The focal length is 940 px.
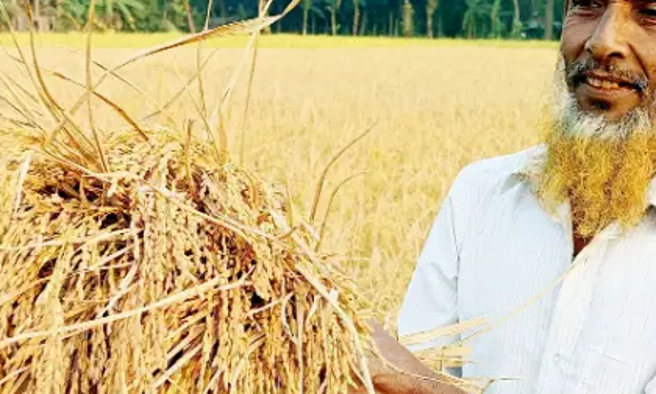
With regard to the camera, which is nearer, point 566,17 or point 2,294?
point 2,294

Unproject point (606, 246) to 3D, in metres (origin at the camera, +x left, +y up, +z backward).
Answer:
(-0.46, -0.08, -1.52)

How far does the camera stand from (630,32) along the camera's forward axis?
1536 millimetres

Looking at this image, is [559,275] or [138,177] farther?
[559,275]

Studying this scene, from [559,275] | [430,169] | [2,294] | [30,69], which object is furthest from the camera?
[430,169]

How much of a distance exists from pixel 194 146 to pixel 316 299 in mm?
273

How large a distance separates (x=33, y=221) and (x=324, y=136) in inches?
234

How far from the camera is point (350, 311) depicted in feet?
3.69

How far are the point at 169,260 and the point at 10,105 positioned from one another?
353 millimetres

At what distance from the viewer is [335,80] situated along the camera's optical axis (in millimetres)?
13144

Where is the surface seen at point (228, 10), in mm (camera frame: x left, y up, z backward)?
(5415, 10256, -51973)

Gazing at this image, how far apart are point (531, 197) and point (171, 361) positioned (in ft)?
2.71

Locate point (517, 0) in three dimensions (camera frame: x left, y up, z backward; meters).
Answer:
(-10.95, 11.32, -53.42)

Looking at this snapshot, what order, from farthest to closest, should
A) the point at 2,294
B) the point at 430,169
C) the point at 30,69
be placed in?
the point at 430,169 > the point at 30,69 > the point at 2,294

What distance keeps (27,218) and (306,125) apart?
6.48 metres

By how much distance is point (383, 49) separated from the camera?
2776 cm

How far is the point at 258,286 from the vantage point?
1.05 meters

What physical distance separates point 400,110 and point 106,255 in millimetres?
8256

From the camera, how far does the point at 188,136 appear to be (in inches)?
44.2

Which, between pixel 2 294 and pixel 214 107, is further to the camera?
pixel 214 107

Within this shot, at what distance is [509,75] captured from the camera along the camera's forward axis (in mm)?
15746

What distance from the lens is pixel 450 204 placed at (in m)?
1.71

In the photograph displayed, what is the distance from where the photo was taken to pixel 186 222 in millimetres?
1094
